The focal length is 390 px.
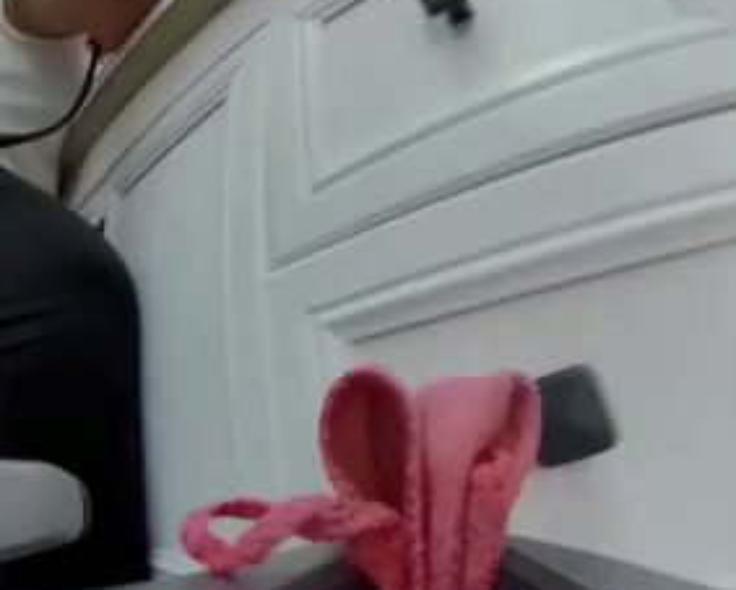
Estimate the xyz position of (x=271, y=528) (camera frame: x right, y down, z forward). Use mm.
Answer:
(-20, 45, 70)

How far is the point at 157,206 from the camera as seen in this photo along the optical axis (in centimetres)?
34.0

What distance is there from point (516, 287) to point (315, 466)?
4.84 inches

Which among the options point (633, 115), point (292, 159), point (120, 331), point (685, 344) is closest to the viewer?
point (685, 344)

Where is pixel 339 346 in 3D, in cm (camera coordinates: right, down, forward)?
(-1.4, 2.4, 18.4)

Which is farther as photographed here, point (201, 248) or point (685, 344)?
point (201, 248)

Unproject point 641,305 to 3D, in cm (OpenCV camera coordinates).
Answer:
(9.3, 0.2, 11.4)

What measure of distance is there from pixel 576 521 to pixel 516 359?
0.211 ft

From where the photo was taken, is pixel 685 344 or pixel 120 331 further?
pixel 120 331

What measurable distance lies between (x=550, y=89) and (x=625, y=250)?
0.260 ft

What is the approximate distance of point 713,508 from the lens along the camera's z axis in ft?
0.29

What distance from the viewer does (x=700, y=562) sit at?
85 millimetres

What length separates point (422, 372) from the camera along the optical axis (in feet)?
0.52

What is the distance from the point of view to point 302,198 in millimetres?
218

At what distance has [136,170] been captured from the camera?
0.38 meters

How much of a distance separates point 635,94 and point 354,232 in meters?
0.14

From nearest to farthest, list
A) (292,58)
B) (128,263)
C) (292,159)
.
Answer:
(292,159) < (292,58) < (128,263)

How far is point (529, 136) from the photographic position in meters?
0.15

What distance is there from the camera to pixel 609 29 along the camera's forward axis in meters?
0.14

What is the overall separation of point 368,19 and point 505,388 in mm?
244

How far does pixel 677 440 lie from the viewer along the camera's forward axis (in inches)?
3.92

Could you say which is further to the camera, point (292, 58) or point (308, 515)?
point (292, 58)

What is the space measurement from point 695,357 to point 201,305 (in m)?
0.28
